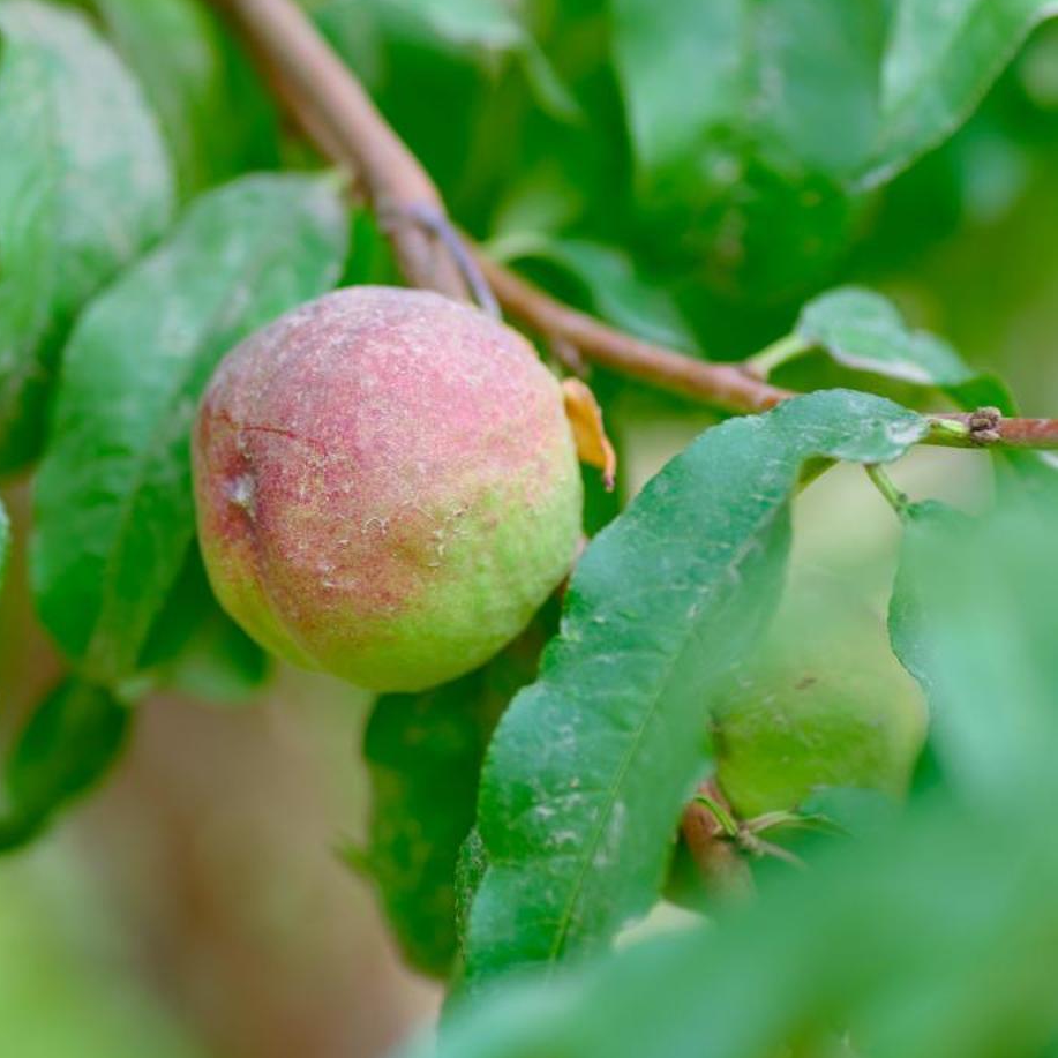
the dew-speckled leaf at (645, 677) distance from lens: 45 centimeters.
the ripe peach on branch at (387, 486) span across: 6 centimeters.
measured depth of the ripe peach on branch at (387, 486): 47 centimeters.
